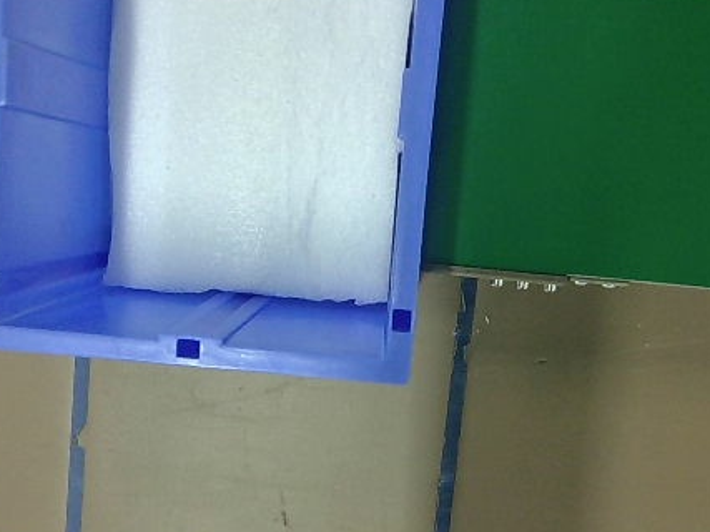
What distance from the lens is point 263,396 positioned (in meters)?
0.504

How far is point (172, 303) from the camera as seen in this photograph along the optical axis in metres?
0.448

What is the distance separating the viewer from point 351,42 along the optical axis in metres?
0.443

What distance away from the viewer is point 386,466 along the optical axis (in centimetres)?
50.5

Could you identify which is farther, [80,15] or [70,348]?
[80,15]

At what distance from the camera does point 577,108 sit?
0.409 metres

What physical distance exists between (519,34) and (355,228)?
0.460 feet

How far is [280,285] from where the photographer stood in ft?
1.511

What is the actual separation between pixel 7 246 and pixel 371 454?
0.835 ft

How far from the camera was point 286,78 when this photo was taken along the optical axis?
0.448 metres

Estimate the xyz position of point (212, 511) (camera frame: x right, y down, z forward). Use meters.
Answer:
(-0.094, 0.162, 0.515)

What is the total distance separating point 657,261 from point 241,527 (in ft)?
1.027

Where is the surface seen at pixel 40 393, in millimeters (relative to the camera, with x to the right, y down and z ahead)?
(-204, 83, 514)

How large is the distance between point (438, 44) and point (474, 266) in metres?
0.125

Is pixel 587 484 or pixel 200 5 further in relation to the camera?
pixel 587 484

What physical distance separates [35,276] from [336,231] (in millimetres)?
162

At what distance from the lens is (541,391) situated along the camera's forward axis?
492 mm

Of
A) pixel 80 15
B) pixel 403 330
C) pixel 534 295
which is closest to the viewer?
pixel 403 330

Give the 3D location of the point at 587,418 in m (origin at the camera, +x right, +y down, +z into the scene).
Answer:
(0.150, 0.098, 0.493)

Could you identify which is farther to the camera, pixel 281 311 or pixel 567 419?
pixel 567 419

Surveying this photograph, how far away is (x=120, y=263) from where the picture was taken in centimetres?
46.6

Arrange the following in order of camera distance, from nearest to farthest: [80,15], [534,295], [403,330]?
1. [403,330]
2. [80,15]
3. [534,295]

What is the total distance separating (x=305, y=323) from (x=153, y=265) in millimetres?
106
